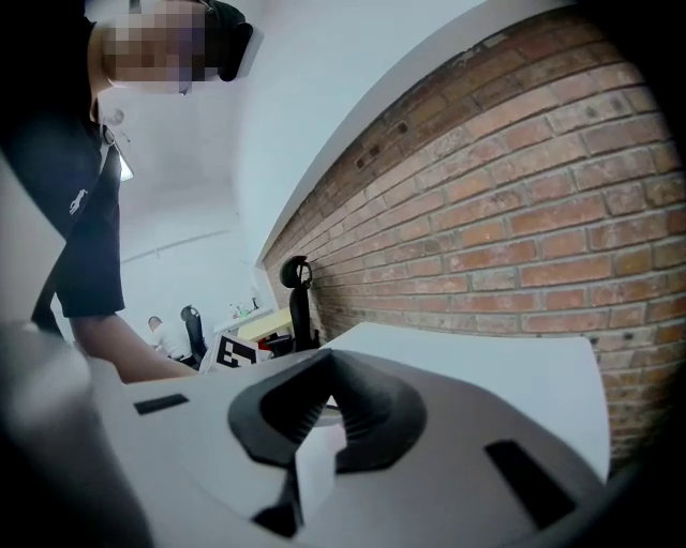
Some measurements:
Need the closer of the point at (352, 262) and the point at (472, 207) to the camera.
The point at (472, 207)

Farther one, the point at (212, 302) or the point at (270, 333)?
The point at (212, 302)

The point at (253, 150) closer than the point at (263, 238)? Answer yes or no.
Yes

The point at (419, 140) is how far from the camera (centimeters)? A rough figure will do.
33 cm

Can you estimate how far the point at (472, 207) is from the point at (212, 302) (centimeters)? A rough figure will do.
273 cm

